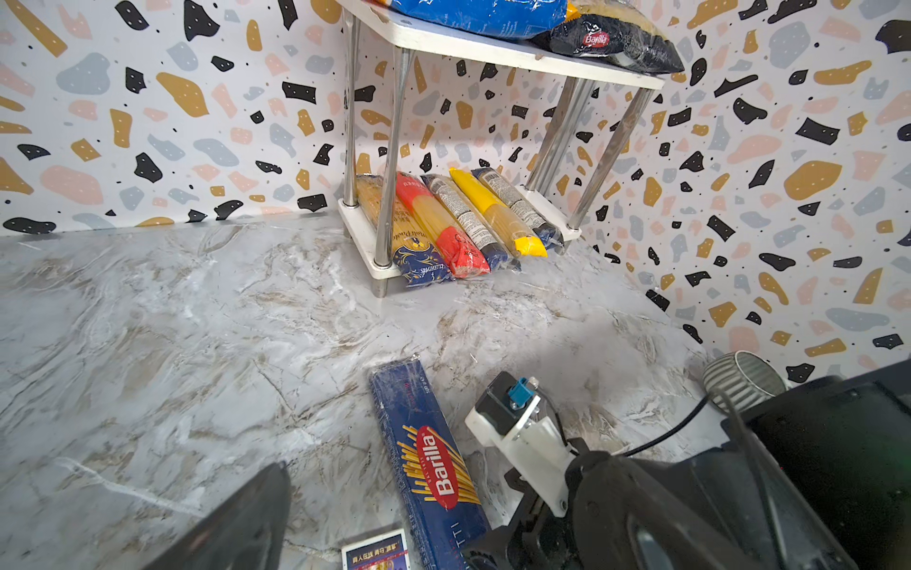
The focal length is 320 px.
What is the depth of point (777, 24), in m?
0.552
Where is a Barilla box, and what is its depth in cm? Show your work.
Location: (447, 517)
Edge pixels: (394, 476), (461, 456)
Apparent span = √((461 - 394)² + (476 - 456)²) = 70 px
Actual span ≈ 7.5 cm
Depth = focal length · actual span / apparent span = 320 · 7.5 / 70 = 34.3 cm
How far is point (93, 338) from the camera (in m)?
0.390
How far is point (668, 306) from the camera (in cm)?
76.8
